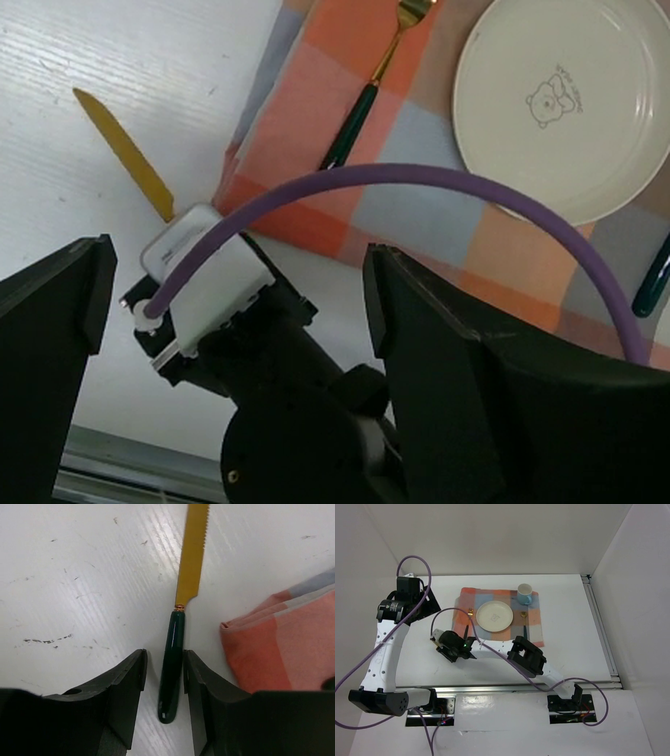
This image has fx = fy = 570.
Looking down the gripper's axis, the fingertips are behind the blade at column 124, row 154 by 196 millimeters.
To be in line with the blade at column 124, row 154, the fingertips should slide 91 millimeters left.
